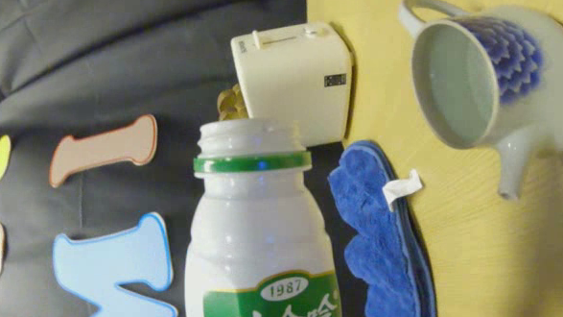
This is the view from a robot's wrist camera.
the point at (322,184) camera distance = 24.1 inches
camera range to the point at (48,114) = 30.3 inches
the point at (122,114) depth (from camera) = 29.0 inches
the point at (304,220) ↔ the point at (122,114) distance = 31.1 inches
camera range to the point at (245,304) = 3.1 inches
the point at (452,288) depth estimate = 10.7 inches
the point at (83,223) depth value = 23.0 inches
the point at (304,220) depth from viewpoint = 3.7 inches
